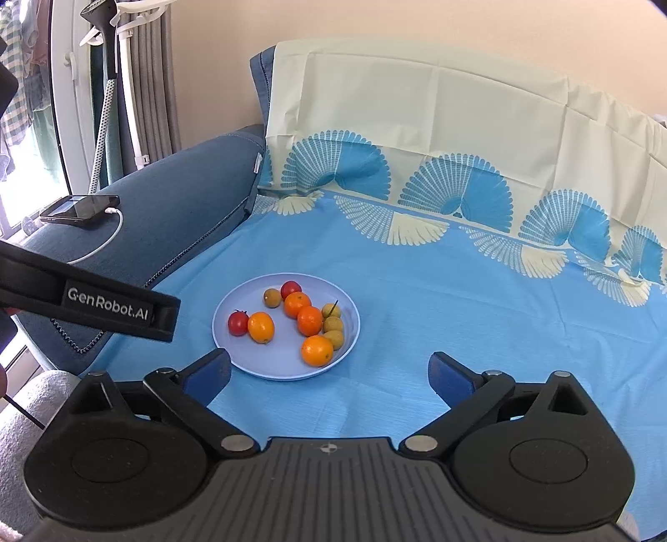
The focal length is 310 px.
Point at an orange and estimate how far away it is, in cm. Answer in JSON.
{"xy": [316, 349], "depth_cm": 35.5}
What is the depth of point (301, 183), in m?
0.70
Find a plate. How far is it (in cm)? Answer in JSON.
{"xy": [276, 360], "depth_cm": 36.9}
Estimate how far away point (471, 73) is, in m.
0.51
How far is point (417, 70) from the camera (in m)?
0.55
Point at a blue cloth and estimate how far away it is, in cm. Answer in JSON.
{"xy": [427, 298], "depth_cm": 47.8}
